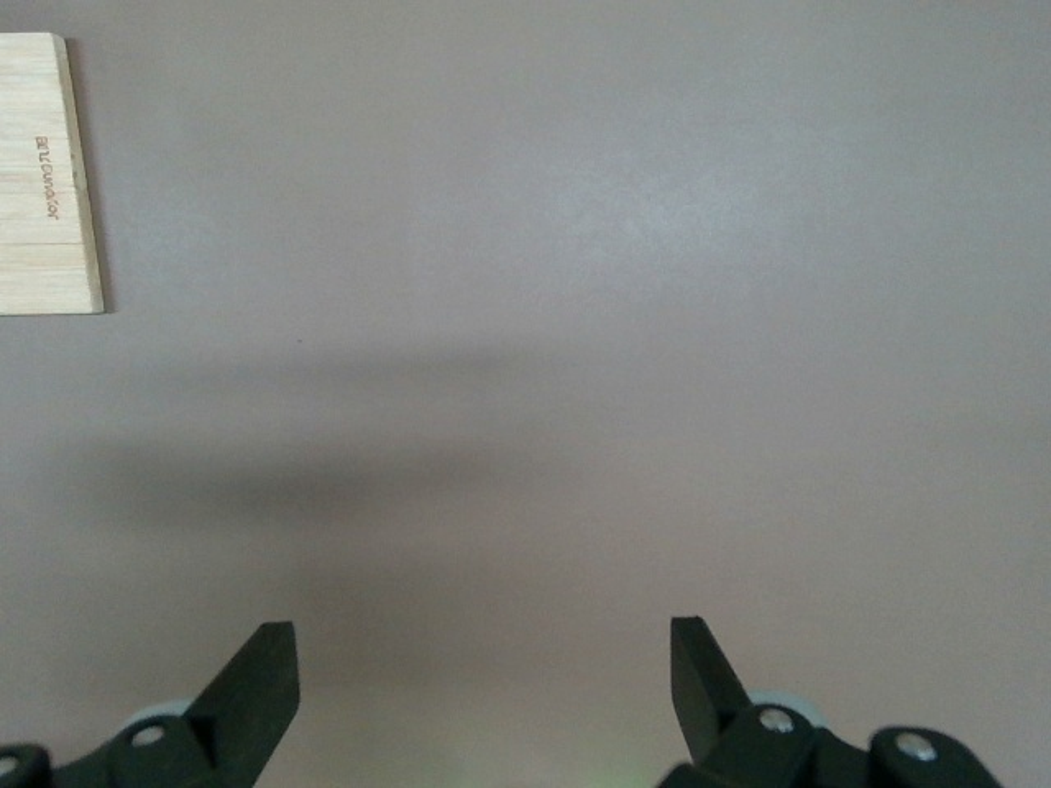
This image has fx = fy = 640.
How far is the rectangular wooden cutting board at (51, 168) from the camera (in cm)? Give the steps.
Physical size ≈ 23.8 cm
Edges: (51, 35), (51, 312)
Size in the image = 312 - 35 = 277 px
Distance from the camera = focal length * physical size / size in the image = 640 * 23.8 / 277 = 55.0 cm
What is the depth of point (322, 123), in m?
0.558
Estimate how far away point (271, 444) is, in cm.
61.4
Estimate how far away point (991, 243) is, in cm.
55.6
